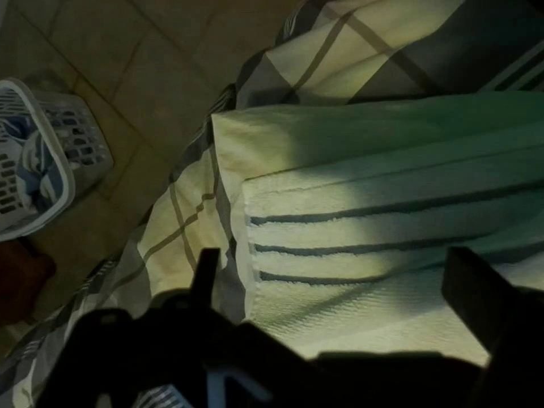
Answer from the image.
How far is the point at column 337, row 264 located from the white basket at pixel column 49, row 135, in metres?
1.091m

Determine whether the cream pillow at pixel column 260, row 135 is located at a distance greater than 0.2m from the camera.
Yes

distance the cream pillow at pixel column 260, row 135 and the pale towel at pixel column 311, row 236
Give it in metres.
About 0.087m, straight-line.

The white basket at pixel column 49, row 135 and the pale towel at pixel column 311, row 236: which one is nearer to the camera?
Going with the pale towel.

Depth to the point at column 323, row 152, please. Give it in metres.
I'd estimate 0.290m.

